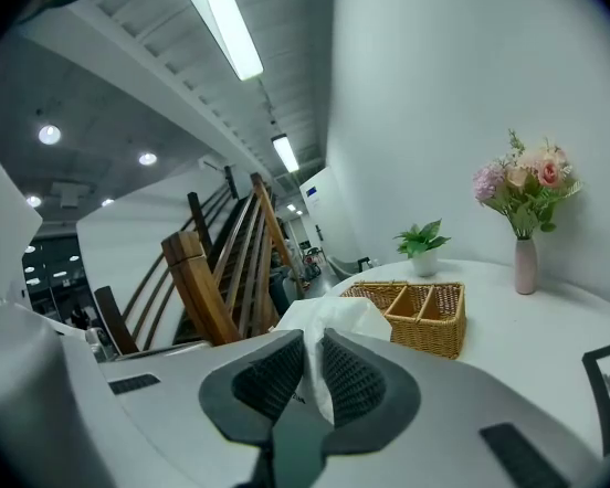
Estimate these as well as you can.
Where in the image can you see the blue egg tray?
I can't answer that: there isn't a blue egg tray in the photo.
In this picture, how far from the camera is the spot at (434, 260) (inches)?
19.8 inches or so.
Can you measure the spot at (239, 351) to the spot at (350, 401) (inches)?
Just about 2.5 inches.
